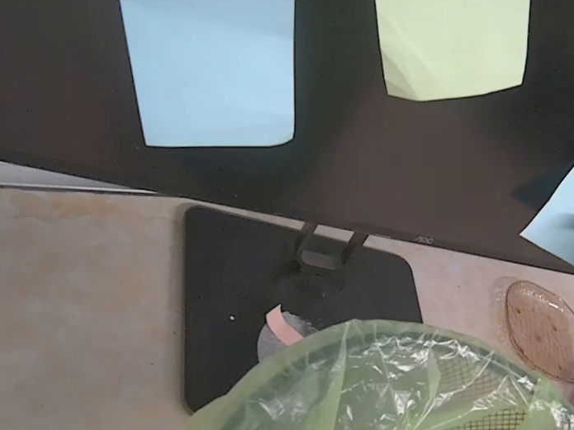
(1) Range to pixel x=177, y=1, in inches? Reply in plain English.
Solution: In this image, the depth of pixel x=177, y=1 is roughly 11.1 inches.
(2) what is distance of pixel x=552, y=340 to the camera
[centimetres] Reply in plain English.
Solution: Pixel x=552, y=340 appears at a camera distance of 65.6 centimetres.
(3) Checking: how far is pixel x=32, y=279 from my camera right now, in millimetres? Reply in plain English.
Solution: In this image, the depth of pixel x=32, y=279 is roughly 468 millimetres.
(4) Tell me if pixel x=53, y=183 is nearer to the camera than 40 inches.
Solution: Yes
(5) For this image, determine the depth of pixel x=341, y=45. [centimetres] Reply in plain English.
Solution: Seen from the camera, pixel x=341, y=45 lies at a depth of 29.5 centimetres.
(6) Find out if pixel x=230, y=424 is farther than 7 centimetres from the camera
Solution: Yes
